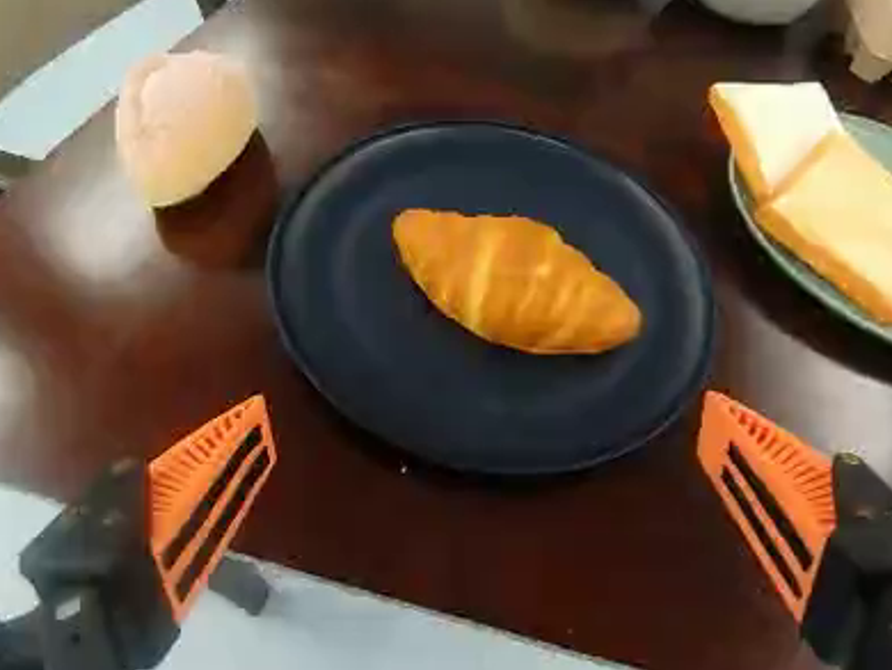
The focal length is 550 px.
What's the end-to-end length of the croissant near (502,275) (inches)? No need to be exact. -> around 4 inches
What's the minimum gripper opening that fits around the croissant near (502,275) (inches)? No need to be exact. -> around 3 inches
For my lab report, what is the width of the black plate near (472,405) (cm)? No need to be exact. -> around 24 centimetres
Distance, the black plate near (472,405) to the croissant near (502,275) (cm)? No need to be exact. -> around 7 centimetres
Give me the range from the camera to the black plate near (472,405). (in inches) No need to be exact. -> around 11 inches
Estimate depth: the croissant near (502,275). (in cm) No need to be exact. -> around 27 centimetres
